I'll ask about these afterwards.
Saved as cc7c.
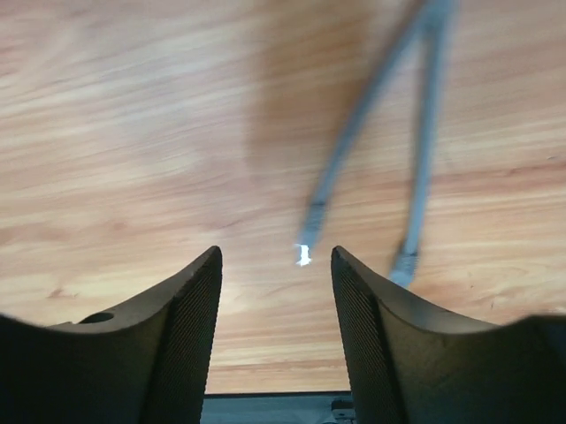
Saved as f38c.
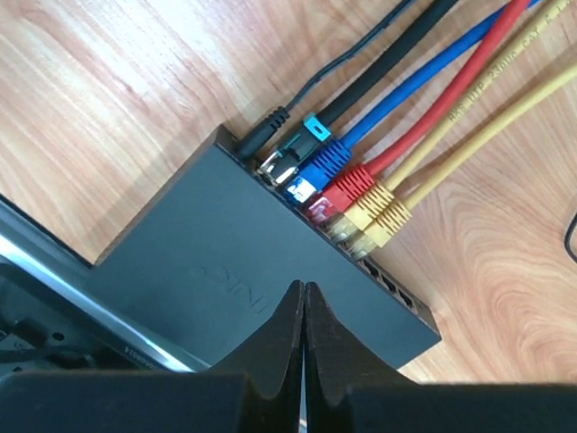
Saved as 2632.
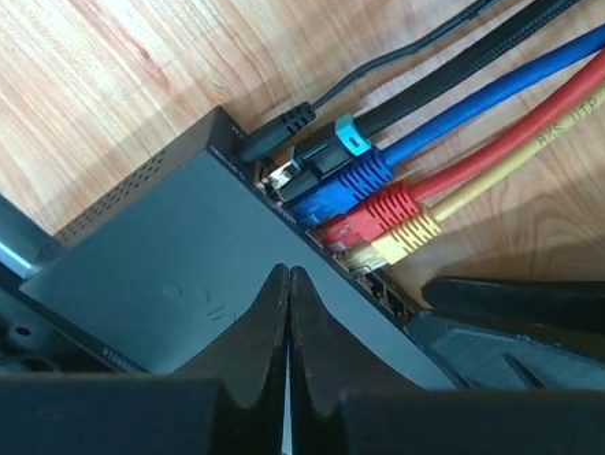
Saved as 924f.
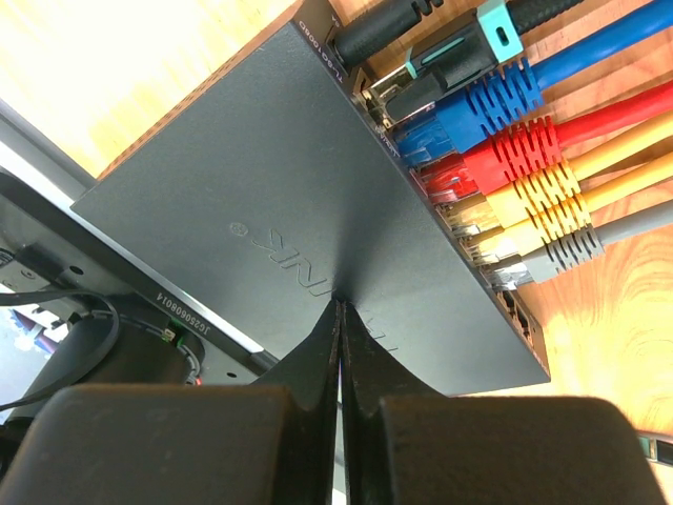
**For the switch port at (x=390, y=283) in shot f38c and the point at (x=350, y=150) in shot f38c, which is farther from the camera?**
Looks like the switch port at (x=390, y=283) in shot f38c.

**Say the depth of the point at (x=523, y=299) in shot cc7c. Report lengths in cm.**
The camera is 22.0 centimeters from the point at (x=523, y=299) in shot cc7c.

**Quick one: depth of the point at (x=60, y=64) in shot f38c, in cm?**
It's roughly 18.6 centimeters from the lens.

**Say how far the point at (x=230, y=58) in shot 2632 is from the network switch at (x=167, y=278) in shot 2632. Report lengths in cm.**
Close to 8.0 centimeters.

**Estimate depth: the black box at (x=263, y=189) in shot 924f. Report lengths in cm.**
The camera is 10.9 centimeters from the black box at (x=263, y=189) in shot 924f.

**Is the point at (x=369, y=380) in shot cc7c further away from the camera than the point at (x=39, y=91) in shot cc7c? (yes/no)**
No

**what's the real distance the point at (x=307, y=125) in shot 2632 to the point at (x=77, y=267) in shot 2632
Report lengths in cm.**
It's about 9.5 centimeters.

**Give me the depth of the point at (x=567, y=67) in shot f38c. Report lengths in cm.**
Estimated at 18.3 centimeters.

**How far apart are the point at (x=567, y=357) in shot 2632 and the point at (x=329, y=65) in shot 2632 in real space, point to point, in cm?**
My estimate is 11.8 centimeters.

